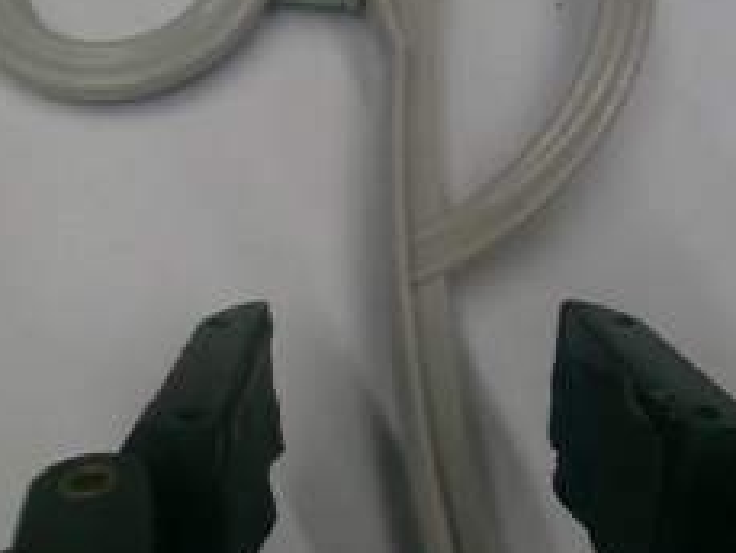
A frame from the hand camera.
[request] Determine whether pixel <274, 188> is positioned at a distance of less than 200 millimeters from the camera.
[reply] yes
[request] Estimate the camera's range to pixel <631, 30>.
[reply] Roughly 137 millimeters from the viewpoint.
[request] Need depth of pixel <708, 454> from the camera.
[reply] Roughly 70 millimeters from the viewpoint.
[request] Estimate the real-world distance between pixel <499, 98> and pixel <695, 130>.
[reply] approx 38 millimeters
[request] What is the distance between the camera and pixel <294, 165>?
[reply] 130 millimeters, roughly.
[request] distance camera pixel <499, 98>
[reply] The depth is 136 millimeters.
